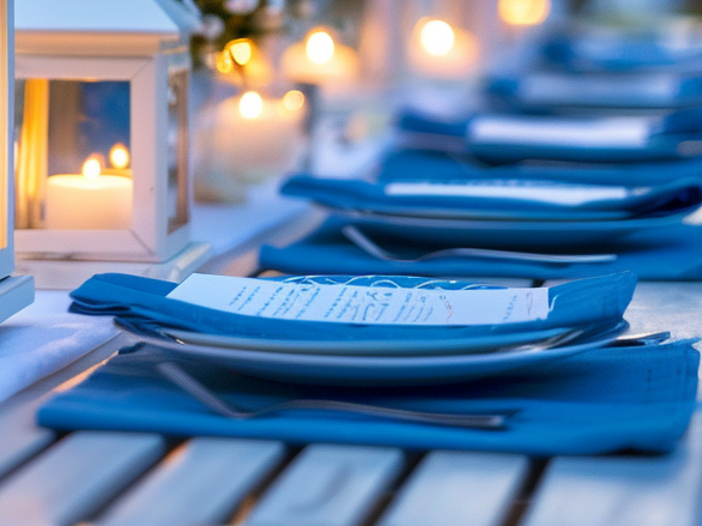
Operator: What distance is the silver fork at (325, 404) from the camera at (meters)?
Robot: Around 1.191 meters.
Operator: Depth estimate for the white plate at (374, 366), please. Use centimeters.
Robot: About 119.0 centimeters.
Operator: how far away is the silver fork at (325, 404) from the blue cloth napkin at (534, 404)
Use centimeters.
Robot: About 10.3 centimeters.
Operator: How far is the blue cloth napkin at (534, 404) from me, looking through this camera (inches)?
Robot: Depth: 46.6 inches.
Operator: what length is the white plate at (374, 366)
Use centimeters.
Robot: around 25.0 centimeters
